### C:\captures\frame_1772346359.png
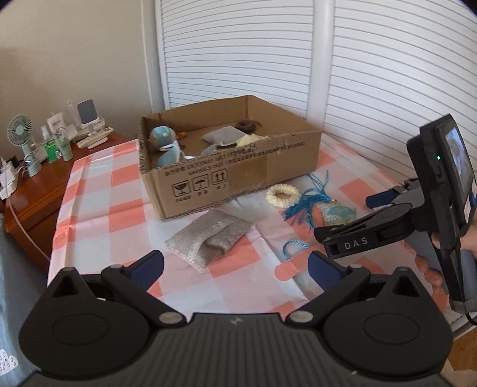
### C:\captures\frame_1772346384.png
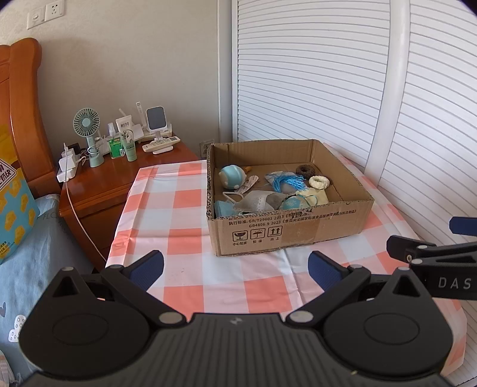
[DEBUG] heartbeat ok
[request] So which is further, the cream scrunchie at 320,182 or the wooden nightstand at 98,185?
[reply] I'd go with the wooden nightstand.
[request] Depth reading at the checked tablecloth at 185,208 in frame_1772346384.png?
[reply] The checked tablecloth at 185,208 in frame_1772346384.png sits about 0.41 metres away.
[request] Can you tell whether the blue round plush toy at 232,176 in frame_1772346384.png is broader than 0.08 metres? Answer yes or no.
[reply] no
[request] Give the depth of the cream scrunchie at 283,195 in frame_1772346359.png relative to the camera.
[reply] That's 0.31 metres.
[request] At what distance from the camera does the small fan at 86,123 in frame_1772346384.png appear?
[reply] About 0.61 metres from the camera.
